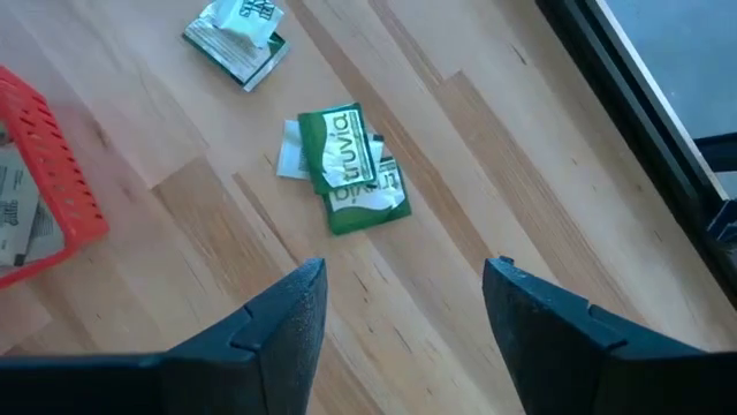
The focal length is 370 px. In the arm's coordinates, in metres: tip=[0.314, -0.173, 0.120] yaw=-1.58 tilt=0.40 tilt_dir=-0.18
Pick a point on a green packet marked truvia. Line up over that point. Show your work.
Green packet marked truvia: at (364, 206)
Where the gripper would land: (375, 244)
Gap right in the picture ≈ -0.007 m
Gap up in the picture ≈ 0.024 m
Picture right, in the arm's axes = (cos(yaw), sin(yaw)) = (cos(-1.58), sin(-1.58)) = (-0.009, -1.000)
Picture up, in the arm's axes = (-sin(yaw), cos(yaw)) = (1.000, -0.009)
Move = gap right · picture right + gap up · picture up = -0.007 · (-0.009, -1.000) + 0.024 · (1.000, -0.009) = (0.024, 0.007) m
New position = tip + move = (0.314, -0.173) + (0.024, 0.007) = (0.338, -0.166) m
Length of the move = √(0.024² + 0.007²) = 0.025 m
Lined up before moving (within 0.02 m)? 0.025 ≥ 0.02, so no
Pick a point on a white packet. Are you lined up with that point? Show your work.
White packet: at (249, 17)
Where the gripper would land: (375, 244)
Gap right in the picture ≈ -0.078 m
Gap up in the picture ≈ 0.138 m
Picture right, in the arm's axes = (cos(yaw), sin(yaw)) = (cos(-1.58), sin(-1.58)) = (-0.009, -1.000)
Picture up, in the arm's axes = (-sin(yaw), cos(yaw)) = (1.000, -0.009)
Move = gap right · picture right + gap up · picture up = -0.078 · (-0.009, -1.000) + 0.138 · (1.000, -0.009) = (0.139, 0.077) m
New position = tip + move = (0.314, -0.173) + (0.139, 0.077) = (0.453, -0.096) m
Length of the move = √(0.139² + 0.077²) = 0.159 m
Lined up (within 0.02 m)? 0.159 ≥ 0.02, so no
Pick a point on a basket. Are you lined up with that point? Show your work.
Basket: at (31, 126)
Where the gripper would land: (375, 244)
Gap right in the picture ≈ -0.174 m
Gap up in the picture ≈ 0.061 m
Picture right, in the arm's axes = (cos(yaw), sin(yaw)) = (cos(-1.58), sin(-1.58)) = (-0.009, -1.000)
Picture up, in the arm's axes = (-sin(yaw), cos(yaw)) = (1.000, -0.009)
Move = gap right · picture right + gap up · picture up = -0.174 · (-0.009, -1.000) + 0.061 · (1.000, -0.009) = (0.063, 0.173) m
New position = tip + move = (0.314, -0.173) + (0.063, 0.173) = (0.377, 0.000) m
Length of the move = √(0.063² + 0.173²) = 0.184 m
Lined up (within 0.02 m)? 0.184 ≥ 0.02, so no
